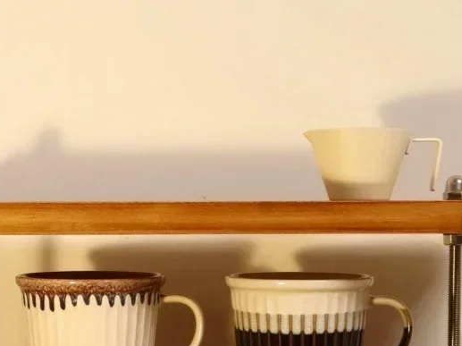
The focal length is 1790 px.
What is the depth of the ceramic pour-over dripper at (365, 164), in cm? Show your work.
Opposite edges: (314, 160), (441, 160)
True size ≈ 7.8 cm
Size in the image = 441 − 314 = 127 px
Depth = focal length × true size ÷ size in the image = 1790 × 7.8 ÷ 127 = 109.9 cm
